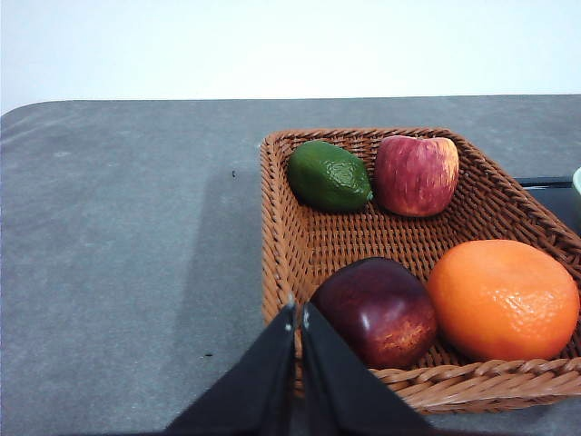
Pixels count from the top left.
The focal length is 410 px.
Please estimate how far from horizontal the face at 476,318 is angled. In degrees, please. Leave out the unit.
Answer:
60
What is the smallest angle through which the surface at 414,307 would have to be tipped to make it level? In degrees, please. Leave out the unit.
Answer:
40
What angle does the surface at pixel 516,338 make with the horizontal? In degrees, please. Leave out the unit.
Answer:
65
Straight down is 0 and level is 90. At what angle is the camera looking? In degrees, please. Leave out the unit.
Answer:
57
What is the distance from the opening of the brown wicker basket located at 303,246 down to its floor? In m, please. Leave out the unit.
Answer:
0.055
